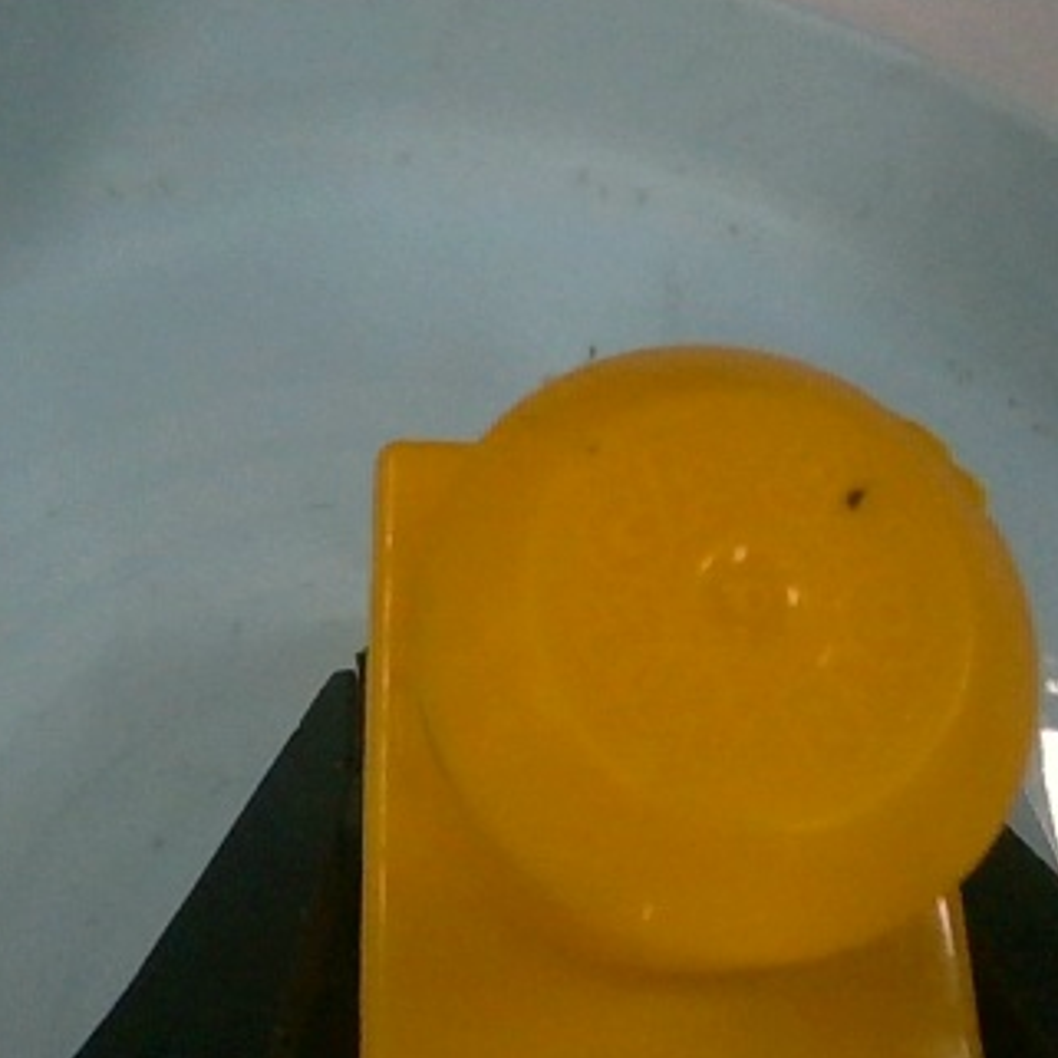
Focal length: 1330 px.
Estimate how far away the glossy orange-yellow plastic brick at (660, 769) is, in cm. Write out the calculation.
True size ≈ 3.3 cm
Edges: (363, 764), (1025, 777)
Size in the image = sqrt((1025 - 363)^2 + (777 - 764)^2) = 662 px
Depth = focal length * true size / size in the image = 1330 * 3.3 / 662 = 6.6 cm
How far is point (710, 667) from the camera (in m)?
0.061
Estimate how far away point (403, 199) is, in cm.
12.6
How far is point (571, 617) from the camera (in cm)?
6.2
